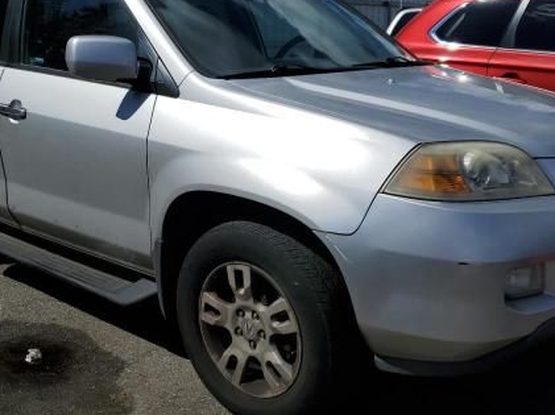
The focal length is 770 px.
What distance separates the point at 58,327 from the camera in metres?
3.77

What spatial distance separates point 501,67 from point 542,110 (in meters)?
2.85

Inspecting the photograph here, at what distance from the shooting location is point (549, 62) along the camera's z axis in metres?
5.51

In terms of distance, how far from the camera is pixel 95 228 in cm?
329

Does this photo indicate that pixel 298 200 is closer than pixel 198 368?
Yes

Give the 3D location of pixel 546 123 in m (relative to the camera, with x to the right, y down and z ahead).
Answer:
(0.99, -0.31, 2.82)

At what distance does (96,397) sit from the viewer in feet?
10.1

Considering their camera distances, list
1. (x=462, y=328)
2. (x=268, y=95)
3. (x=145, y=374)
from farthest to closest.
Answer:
(x=145, y=374) → (x=268, y=95) → (x=462, y=328)

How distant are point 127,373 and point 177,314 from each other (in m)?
0.45

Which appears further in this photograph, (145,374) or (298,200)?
(145,374)

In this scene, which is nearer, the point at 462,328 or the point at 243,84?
the point at 462,328

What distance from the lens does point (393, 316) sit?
2387 mm

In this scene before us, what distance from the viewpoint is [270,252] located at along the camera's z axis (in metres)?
2.57

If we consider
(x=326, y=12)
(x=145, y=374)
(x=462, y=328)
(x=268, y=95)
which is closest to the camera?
(x=462, y=328)

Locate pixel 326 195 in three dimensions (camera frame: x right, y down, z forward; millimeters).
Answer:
(155, -38, 2434)

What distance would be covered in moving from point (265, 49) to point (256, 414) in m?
1.50

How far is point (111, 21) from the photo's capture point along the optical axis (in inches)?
129

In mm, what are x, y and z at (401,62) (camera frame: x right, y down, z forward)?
(610, -713, 3765)

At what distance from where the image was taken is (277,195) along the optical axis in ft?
8.27

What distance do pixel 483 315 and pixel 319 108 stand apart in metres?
0.88

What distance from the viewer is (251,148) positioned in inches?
104

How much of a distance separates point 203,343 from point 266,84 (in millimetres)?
1015

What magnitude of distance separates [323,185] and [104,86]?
1214 mm
